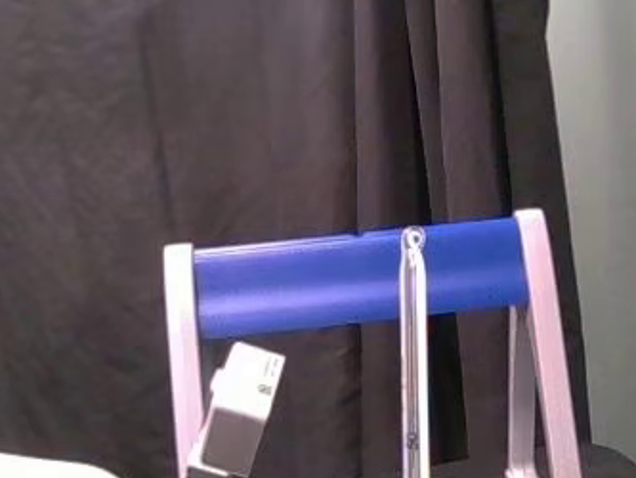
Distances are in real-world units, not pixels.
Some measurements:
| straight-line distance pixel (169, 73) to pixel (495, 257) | 84 cm. |
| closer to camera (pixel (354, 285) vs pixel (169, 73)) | Pixel (354, 285). |
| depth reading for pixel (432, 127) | 102 cm. |
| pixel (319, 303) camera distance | 58 cm. |
